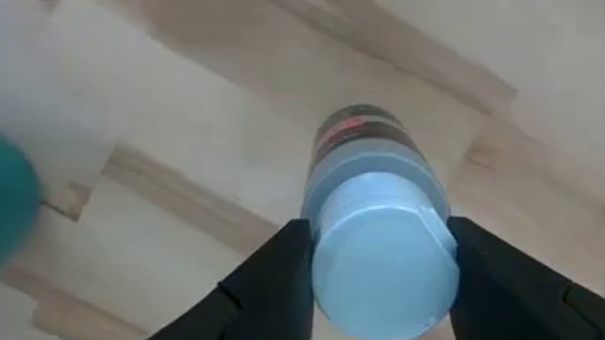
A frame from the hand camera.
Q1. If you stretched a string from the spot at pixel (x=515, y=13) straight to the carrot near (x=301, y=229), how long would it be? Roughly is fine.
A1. I don't see the carrot anywhere in the frame.

